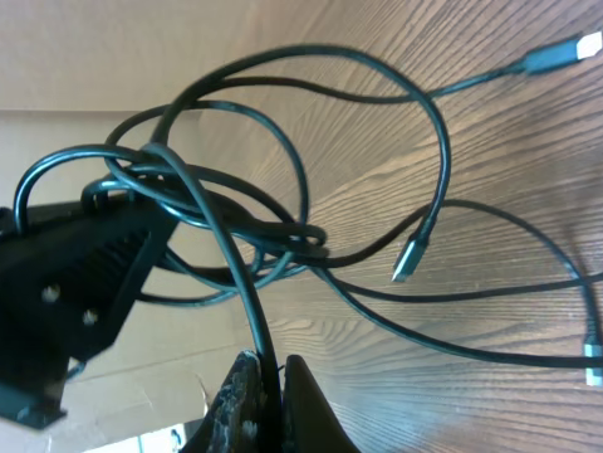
what's the real distance the surface at <474, 101> to the surface at <338, 388>
Reply in plain English.
Approximately 422 mm.
How far away does the surface at <338, 388> sit from the point where this was shot? Reply in plain English.
Depth: 578 mm.
How far into the scene is the surface at <498, 359>, counting from the camera? Reply in plain English.
I'd say 332 mm.
Depth check: is the surface at <202, 384> in front of the surface at <142, 170> from the camera's point of view? Write 1 for yes and 0 for no.
0
What's the camera's distance to the surface at <474, 101>? Reply in plain English.
About 322 mm.
Using depth, how far is the surface at <498, 359> from the surface at <403, 295>? Reply in plain English.
114 mm
Tell me the distance between the camera and the surface at <328, 301>. Reply in plain English.
Roughly 571 mm from the viewpoint.
